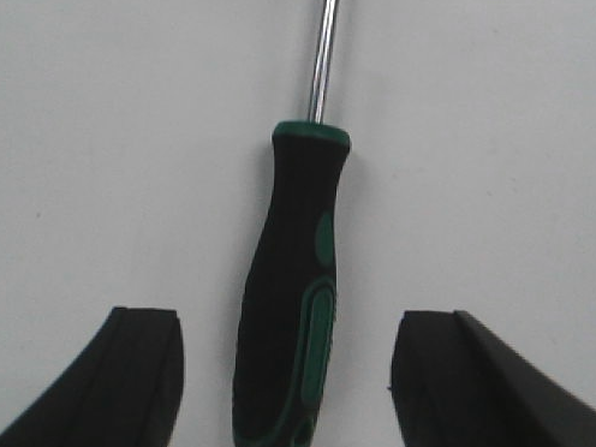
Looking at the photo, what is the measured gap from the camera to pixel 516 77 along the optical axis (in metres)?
0.206

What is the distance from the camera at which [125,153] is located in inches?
8.31

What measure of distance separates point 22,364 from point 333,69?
5.95 inches

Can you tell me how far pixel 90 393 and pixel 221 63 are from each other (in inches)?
5.75

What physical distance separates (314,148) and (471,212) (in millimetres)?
62

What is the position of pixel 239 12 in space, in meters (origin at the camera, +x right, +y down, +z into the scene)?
(-0.021, -0.075, 0.209)

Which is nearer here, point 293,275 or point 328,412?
point 293,275

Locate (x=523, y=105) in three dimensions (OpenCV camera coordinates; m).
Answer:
(0.078, -0.041, 0.206)

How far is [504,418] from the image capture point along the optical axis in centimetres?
8.6

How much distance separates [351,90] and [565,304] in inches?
4.07

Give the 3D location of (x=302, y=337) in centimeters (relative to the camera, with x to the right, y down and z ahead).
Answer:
(0.1, 3.5, 18.5)

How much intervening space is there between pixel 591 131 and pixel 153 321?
16.7cm

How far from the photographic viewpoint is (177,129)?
8.28 inches

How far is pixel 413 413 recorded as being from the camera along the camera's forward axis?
99 mm

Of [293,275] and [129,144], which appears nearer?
[293,275]

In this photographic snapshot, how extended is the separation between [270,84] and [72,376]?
0.140 meters

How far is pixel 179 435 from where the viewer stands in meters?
0.213

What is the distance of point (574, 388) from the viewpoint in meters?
0.207

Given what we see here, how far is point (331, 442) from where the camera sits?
211 mm

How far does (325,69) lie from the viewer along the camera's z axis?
8.17 inches
